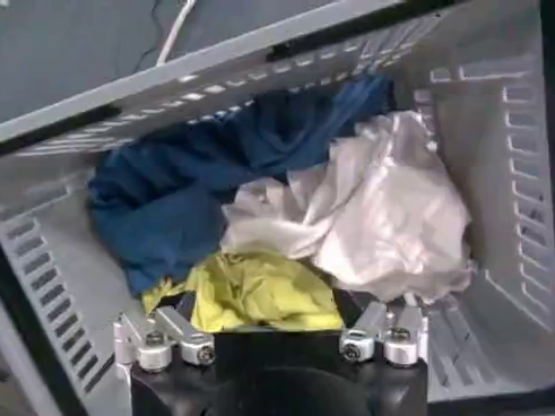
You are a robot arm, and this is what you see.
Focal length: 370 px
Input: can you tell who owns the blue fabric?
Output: No, the photo doesn't show who owns it.
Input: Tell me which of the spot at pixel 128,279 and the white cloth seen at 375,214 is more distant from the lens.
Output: spot at pixel 128,279
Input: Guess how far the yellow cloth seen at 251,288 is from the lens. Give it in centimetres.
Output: 52.1
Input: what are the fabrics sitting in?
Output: a grey plastic basket with slotted sides
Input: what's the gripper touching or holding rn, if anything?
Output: The fingers are open at the edge of the yellow fabric, but I can't tell if they're actually touching it.
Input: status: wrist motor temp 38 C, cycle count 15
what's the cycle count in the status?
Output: The cycle count is 15.
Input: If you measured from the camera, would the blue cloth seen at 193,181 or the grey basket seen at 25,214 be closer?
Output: grey basket
